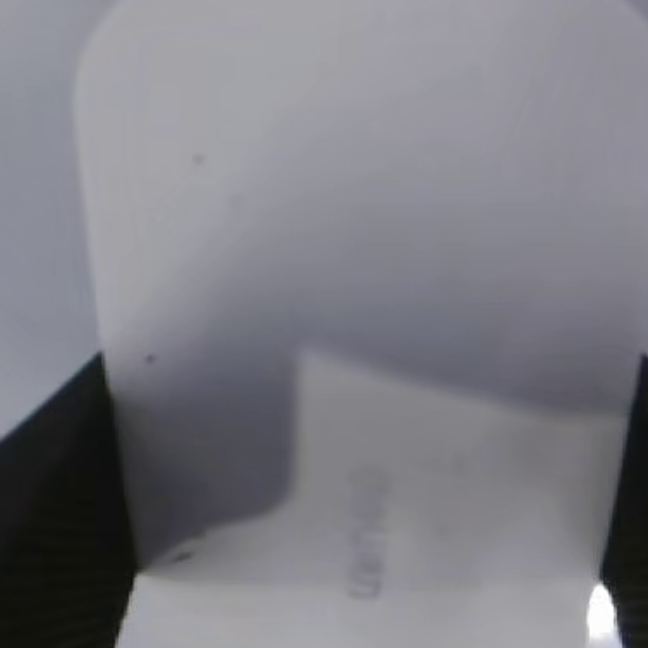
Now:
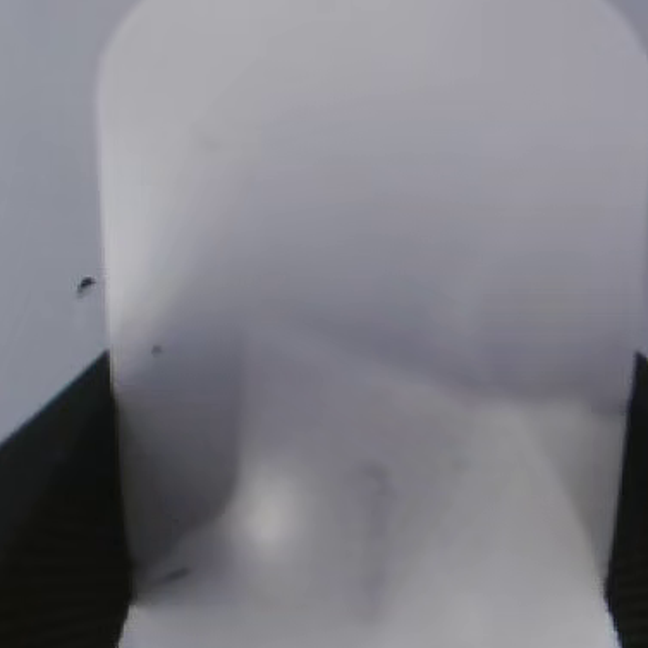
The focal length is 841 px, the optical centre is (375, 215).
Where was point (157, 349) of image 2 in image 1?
moved
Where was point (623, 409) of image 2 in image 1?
on the gripper
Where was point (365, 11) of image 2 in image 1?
out of view
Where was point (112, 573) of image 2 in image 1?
on the gripper
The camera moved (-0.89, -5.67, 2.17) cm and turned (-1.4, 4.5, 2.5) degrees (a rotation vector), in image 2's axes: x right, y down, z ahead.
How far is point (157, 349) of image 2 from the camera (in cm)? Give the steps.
Same point in image 1: it moved, so can't triangulate
Estimated depth: about 9.5 cm
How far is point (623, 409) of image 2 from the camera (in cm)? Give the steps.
Same point in image 1: it moves with the camera, so can't triangulate
Estimated depth: about 9.8 cm
